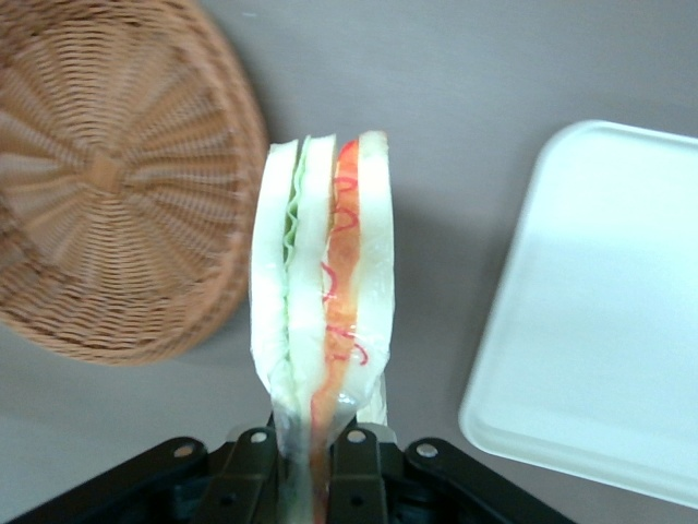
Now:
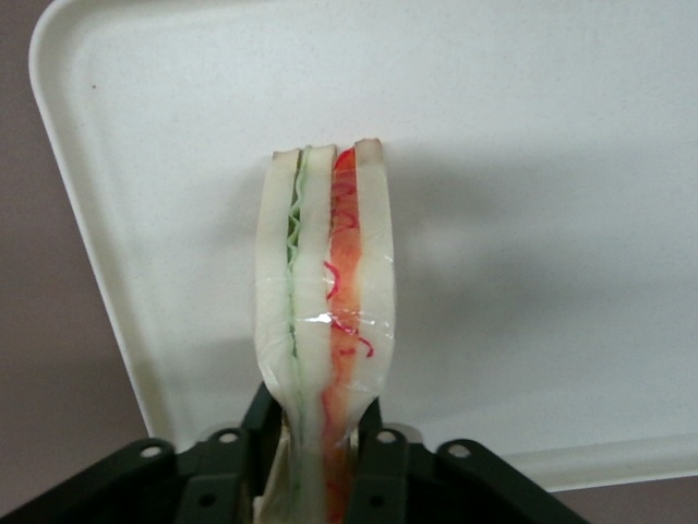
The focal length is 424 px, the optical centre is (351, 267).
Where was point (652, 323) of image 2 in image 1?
out of view
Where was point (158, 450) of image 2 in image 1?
on the gripper
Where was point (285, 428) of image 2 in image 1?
moved
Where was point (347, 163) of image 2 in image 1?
moved
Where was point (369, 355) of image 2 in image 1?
moved
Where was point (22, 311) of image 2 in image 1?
[431, 268]
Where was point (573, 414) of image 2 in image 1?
out of view
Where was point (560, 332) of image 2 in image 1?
out of view
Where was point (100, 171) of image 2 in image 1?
[536, 208]
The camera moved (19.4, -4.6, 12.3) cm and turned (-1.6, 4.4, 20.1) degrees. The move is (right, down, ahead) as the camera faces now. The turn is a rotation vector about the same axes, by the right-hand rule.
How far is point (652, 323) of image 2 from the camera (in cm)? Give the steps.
Match in image 1: out of view, so can't triangulate
Depth ~ 21.6 cm
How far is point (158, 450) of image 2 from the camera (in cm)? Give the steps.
Match in image 1: it moves with the camera, so can't triangulate
Depth ~ 10.9 cm
